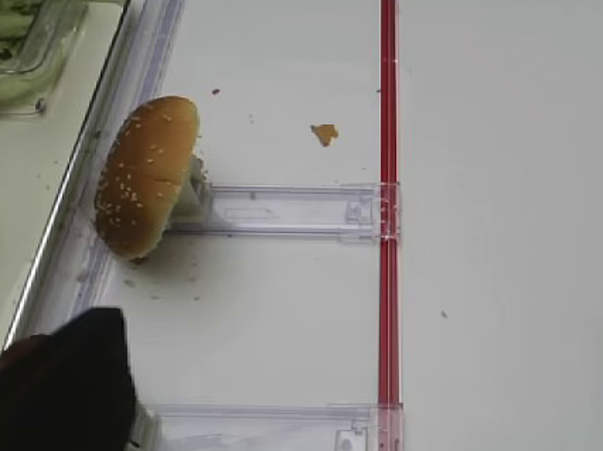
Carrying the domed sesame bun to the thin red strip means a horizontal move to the right in the frame.
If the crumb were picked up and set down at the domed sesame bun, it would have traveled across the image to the left.
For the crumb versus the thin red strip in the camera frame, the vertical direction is up.
